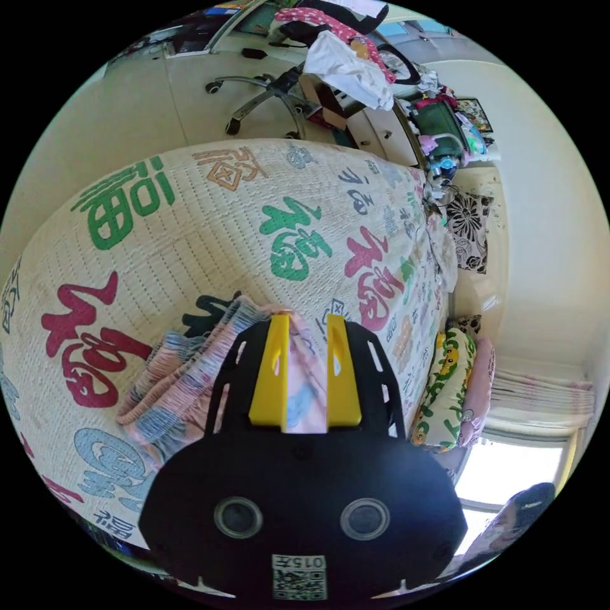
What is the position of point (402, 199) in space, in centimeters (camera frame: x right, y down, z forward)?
(27.6, -32.4, 41.1)

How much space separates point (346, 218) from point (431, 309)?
0.70 meters

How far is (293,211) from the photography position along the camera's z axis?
18.1 cm

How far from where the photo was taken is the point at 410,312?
477mm

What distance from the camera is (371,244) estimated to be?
0.30 m

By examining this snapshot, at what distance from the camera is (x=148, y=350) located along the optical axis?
0.344 feet

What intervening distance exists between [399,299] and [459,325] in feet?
4.11

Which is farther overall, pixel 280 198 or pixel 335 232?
pixel 335 232

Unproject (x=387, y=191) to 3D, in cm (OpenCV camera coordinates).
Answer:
(19.5, -29.0, 34.8)

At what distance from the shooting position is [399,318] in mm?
414

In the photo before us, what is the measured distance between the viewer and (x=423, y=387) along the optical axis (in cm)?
79.5

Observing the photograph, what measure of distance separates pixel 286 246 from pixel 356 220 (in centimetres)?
15.2

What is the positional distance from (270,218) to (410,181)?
2.085 feet

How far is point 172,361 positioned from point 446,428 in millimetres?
1203

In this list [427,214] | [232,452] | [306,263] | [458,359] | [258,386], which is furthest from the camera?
[458,359]

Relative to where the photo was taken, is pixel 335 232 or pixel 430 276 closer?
pixel 335 232

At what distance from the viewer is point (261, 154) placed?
155 mm

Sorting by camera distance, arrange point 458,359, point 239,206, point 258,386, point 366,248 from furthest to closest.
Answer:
point 458,359, point 366,248, point 239,206, point 258,386

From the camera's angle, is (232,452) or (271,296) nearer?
(232,452)

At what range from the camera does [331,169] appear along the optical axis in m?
0.23

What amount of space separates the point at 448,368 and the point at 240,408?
1.21 m

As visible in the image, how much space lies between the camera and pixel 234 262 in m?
0.15

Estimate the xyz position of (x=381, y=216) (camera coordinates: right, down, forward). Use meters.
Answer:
(0.158, -0.201, 0.326)
